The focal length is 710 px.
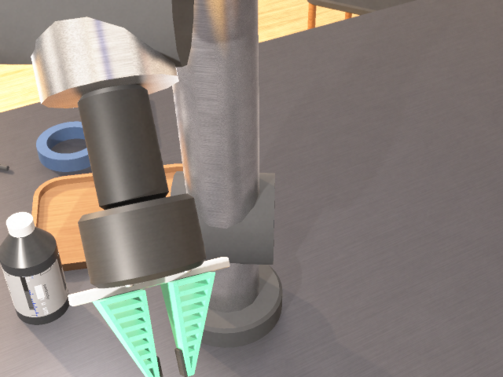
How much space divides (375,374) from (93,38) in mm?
595

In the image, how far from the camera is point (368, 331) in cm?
89.0

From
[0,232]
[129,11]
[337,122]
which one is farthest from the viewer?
[337,122]

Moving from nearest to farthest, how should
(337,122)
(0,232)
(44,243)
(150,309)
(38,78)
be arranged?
1. (38,78)
2. (44,243)
3. (150,309)
4. (0,232)
5. (337,122)

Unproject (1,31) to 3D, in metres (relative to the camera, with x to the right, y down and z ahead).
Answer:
(-0.136, -0.086, 0.389)

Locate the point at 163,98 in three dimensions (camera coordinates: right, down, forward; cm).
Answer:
(-16.3, -16.6, 131.5)

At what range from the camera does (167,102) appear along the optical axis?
1.305m

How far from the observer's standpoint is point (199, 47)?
58.5 cm

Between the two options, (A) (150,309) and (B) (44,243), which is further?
(A) (150,309)

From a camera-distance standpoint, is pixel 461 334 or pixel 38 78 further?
pixel 461 334

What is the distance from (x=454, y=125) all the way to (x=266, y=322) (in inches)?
22.55

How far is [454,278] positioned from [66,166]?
0.616 m

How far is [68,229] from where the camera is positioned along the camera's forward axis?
3.393 feet

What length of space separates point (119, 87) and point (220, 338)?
513mm

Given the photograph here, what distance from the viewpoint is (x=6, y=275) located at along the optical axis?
2.808 ft

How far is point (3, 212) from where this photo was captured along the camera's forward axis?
106.9 centimetres

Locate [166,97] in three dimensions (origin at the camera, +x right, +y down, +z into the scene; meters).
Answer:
(-0.157, -0.167, 1.317)

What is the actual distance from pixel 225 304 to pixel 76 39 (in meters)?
0.530

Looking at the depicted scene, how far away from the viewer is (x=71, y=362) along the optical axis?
85.5 cm

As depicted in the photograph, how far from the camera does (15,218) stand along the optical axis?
838 mm

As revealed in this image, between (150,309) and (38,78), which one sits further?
(150,309)

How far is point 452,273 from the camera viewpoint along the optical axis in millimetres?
965

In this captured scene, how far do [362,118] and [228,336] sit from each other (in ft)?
1.818
